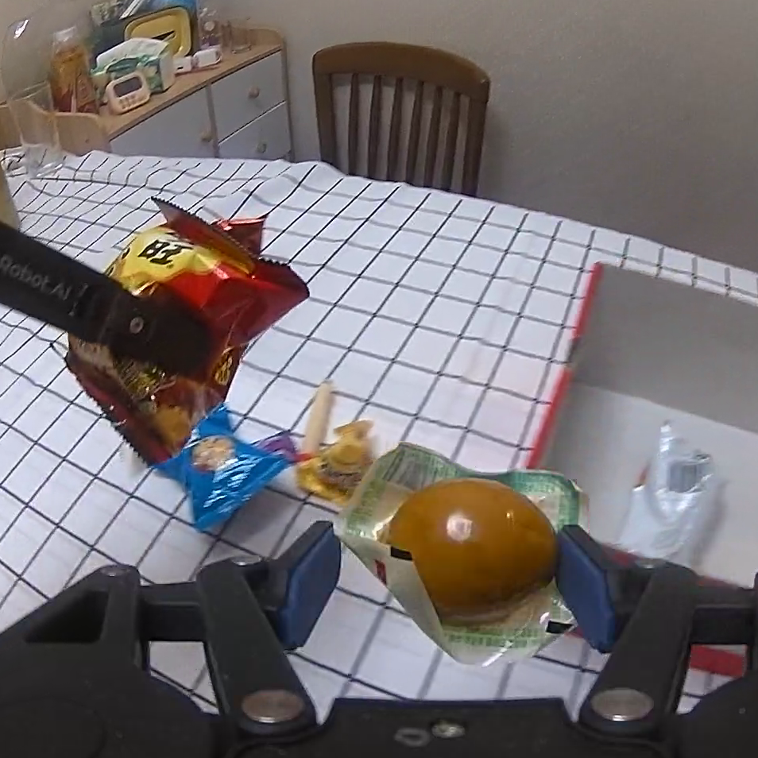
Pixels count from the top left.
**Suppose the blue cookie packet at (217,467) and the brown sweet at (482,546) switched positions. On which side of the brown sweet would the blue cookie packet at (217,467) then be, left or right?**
Right

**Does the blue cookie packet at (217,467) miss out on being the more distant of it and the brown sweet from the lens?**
No

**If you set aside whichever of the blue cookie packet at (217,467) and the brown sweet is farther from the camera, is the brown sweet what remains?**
Yes

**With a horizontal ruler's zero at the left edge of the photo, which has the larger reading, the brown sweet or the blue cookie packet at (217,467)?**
The brown sweet

